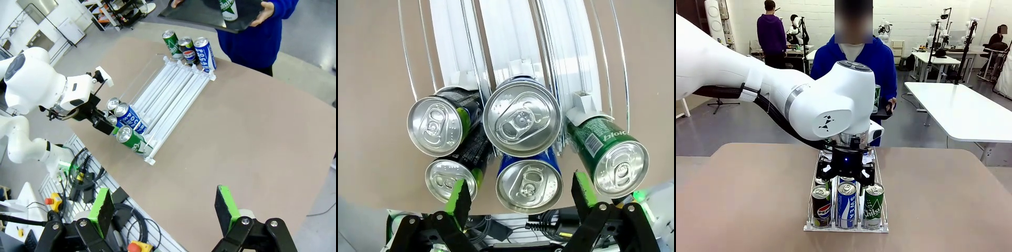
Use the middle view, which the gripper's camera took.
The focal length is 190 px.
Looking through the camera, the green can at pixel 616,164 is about 12.4 cm away.
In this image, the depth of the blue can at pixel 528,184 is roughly 13.6 cm.
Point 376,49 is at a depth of 25.3 cm.
